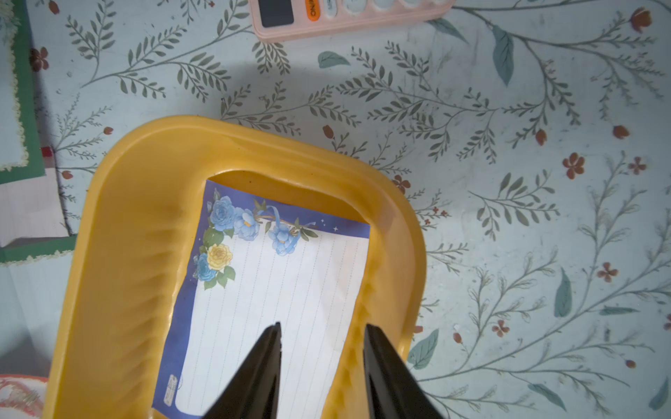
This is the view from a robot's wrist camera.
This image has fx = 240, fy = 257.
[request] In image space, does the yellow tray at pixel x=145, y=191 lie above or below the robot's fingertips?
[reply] above
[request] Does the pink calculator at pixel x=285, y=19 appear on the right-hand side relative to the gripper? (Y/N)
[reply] N
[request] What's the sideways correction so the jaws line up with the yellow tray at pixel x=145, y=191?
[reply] 103 millimetres left
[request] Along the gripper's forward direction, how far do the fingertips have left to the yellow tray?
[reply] 59 millimetres
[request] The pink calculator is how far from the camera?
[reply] 154 millimetres
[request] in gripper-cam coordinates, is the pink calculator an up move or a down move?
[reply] up
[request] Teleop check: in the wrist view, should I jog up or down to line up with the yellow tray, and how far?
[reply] 36 millimetres up
